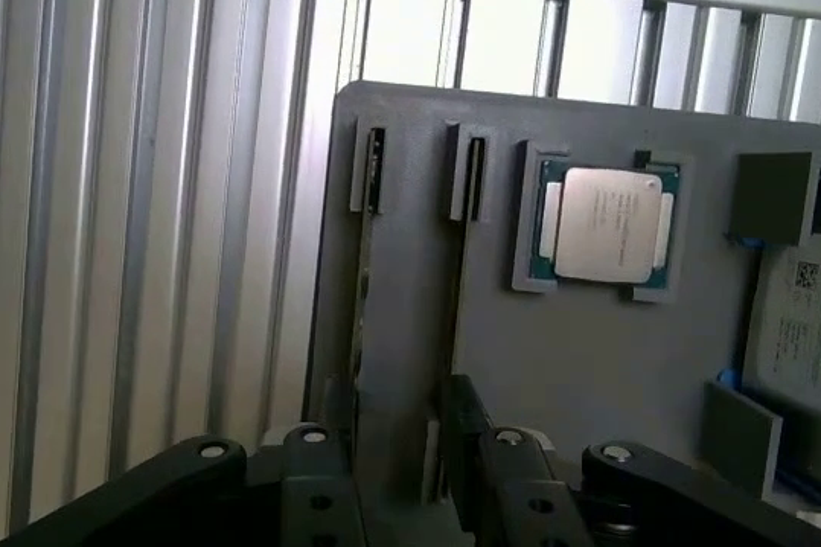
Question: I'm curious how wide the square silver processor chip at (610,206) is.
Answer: 3.7 centimeters wide.

